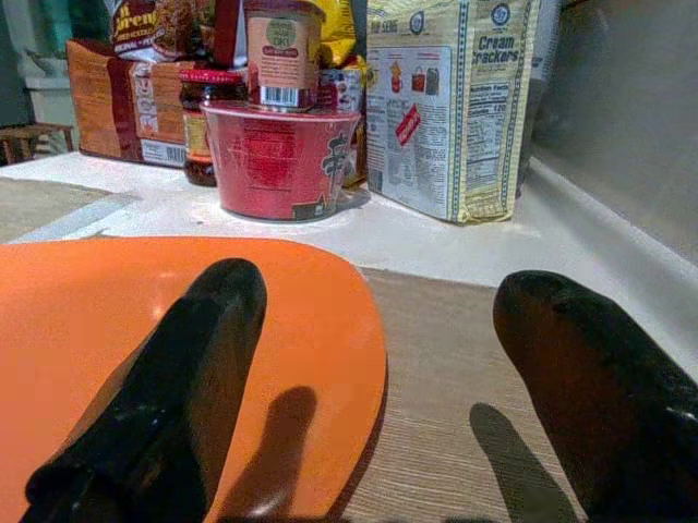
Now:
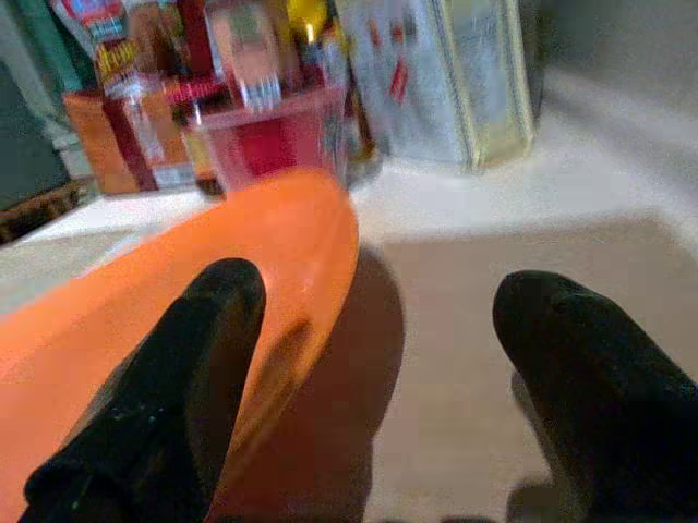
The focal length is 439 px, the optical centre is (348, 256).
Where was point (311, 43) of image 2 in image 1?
[333, 67]
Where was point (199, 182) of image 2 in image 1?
[188, 163]
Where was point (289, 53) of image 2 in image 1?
[312, 70]
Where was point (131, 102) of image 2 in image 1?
[139, 67]
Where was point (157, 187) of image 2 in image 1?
[141, 157]
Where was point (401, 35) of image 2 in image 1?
[423, 83]
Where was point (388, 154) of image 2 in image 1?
[379, 190]
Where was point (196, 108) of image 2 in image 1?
[207, 92]
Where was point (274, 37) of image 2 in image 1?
[305, 52]
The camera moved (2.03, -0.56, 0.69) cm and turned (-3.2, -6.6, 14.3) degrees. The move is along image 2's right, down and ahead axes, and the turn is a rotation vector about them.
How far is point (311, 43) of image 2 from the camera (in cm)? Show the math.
Match in image 1: (333, 67)
Lens distortion: small
Without the rotation = (333, 67) rotated by (3.2, 6.6, -14.3) degrees = (333, 42)
Shift in x = 333 - 311 = 22 px
Pixels from centre = 333 - 348 = -15 px
Depth = (focal length * move right - pixels from centre * move ahead) / shift = (439 * 2.03 - (-15) * 0.69) / 22 = (891.17 - (-10.35)) / 22 = 901.52 / 22 = 41.0 cm
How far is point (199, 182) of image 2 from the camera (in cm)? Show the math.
Match in image 1: (188, 163)
Lens distortion: small
Without the rotation = (188, 163) rotated by (3.2, 6.6, -14.3) degrees = (221, 177)
Shift in x = 221 - 199 = 22 px
Pixels from centre = 221 - 348 = -127 px
Depth = (focal length * move right - pixels from centre * move ahead) / shift = (439 * 2.03 - (-127) * 0.69) / 22 = (891.17 - (-87.63)) / 22 = 978.8 / 22 = 44.5 cm
